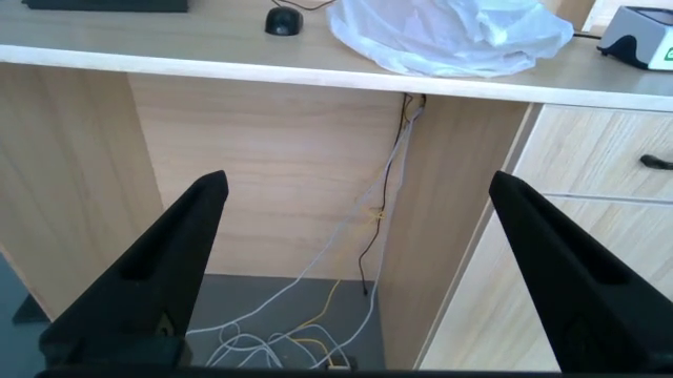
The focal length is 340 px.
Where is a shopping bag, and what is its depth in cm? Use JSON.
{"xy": [452, 37], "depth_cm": 32.4}
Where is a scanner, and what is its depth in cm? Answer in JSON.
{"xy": [641, 22], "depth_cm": 47.0}
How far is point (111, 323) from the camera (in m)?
0.068
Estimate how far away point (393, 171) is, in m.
0.923
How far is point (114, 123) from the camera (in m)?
0.758
